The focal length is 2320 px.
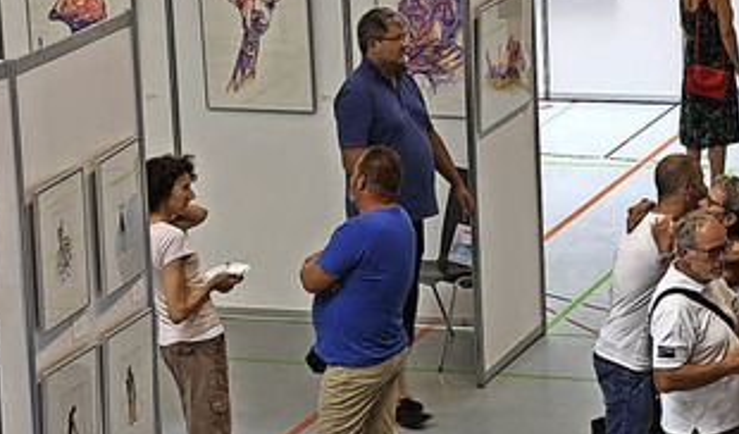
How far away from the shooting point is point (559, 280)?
1328cm

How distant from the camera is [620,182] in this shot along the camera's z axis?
595 inches

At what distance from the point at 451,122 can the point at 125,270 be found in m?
4.35

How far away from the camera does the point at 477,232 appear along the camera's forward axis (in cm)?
1165

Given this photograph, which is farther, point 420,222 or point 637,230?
point 420,222

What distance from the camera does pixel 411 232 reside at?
29.3 feet

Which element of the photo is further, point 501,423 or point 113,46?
point 501,423

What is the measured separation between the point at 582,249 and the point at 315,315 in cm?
489

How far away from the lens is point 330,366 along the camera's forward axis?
913 centimetres

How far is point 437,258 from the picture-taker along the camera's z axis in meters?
12.5

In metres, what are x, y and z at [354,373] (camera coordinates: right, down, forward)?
(-0.06, 0.61, 9.07)

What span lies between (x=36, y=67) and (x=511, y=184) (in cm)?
486

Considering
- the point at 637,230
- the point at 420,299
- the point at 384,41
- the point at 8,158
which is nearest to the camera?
the point at 8,158

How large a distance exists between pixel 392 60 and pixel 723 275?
2.54 m

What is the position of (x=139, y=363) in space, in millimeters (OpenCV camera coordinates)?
(-828, 527, 8407)

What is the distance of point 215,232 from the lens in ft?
43.2

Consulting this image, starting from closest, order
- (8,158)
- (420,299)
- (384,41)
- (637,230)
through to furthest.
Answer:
(8,158)
(637,230)
(384,41)
(420,299)

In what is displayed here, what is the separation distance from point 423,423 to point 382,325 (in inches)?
85.0

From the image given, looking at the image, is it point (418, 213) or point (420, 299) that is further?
point (420, 299)

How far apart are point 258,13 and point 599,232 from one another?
265 cm

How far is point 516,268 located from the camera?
12.1m

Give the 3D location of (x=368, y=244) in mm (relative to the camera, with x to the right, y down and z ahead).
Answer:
(-4, 104, 8802)

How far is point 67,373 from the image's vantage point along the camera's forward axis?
7847mm
